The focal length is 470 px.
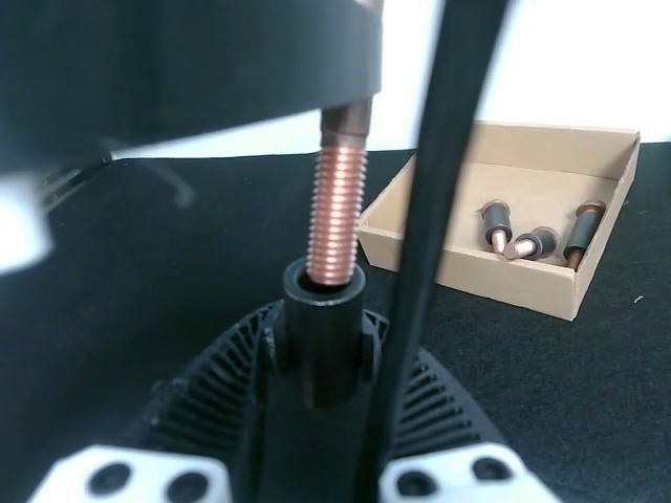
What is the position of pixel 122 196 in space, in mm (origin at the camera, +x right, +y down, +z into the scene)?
(-256, -58, 586)

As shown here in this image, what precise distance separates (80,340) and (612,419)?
0.379 m

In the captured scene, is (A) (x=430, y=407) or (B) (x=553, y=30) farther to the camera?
(B) (x=553, y=30)

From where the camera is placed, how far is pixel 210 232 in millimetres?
458

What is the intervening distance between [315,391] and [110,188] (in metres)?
0.583

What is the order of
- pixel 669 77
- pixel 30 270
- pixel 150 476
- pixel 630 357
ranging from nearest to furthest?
pixel 150 476, pixel 630 357, pixel 669 77, pixel 30 270

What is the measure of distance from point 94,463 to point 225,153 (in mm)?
546

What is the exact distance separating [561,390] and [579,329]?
0.042 metres

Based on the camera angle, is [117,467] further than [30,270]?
No

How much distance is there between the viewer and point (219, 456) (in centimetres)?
8.3

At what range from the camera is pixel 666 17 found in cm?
33.7

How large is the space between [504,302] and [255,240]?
219mm

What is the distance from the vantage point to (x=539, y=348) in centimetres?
28.4

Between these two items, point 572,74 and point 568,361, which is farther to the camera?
point 572,74

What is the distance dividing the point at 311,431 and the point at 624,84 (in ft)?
1.159

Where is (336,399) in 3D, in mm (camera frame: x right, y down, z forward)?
(1, 39, 119)

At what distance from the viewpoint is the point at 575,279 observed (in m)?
0.261

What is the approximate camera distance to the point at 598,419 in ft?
0.803

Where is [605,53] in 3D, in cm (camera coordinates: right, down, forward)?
(21.2, -14.7, 36.8)

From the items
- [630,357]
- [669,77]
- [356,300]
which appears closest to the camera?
[356,300]

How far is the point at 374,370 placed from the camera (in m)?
0.115

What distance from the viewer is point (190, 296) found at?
1.292 ft

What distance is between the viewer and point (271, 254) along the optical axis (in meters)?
0.406
